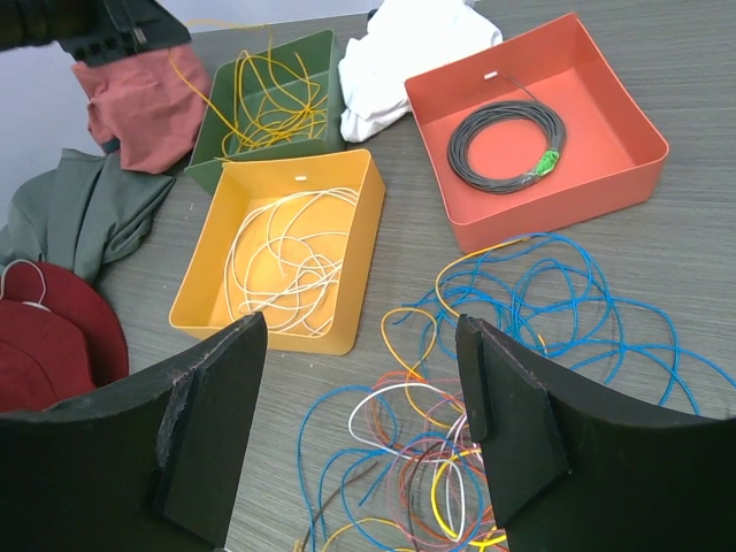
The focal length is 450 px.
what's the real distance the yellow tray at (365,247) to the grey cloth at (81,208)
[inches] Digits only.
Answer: 15.6
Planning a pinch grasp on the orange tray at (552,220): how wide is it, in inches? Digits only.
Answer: 7.6
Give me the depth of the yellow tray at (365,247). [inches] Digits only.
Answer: 17.6
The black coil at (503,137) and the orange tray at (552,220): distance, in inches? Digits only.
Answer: 5.2
